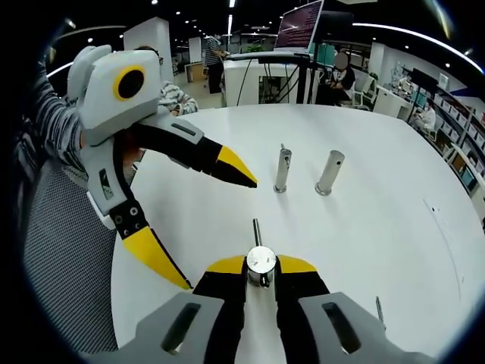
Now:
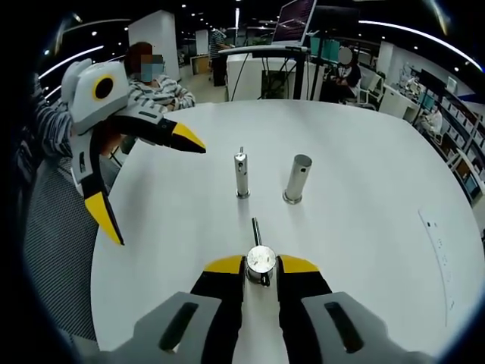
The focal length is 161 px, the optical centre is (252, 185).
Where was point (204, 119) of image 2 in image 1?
[221, 121]
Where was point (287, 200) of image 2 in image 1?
[320, 192]
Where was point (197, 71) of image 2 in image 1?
[191, 79]
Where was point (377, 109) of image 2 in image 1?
[372, 110]
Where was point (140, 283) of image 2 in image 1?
[181, 290]
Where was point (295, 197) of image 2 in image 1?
[327, 189]
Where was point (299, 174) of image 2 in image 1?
[334, 166]
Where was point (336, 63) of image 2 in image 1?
[331, 67]
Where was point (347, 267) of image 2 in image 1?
[377, 246]
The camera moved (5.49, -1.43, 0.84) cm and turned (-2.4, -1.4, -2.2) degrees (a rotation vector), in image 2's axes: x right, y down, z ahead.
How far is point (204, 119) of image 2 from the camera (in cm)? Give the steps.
In image 1: (221, 121)
Lens distortion: too large to triangulate
Estimated depth ≈ 35.2 cm
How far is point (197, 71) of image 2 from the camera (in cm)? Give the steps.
In image 1: (191, 79)
Lens distortion: too large to triangulate
Estimated depth ≈ 384.6 cm
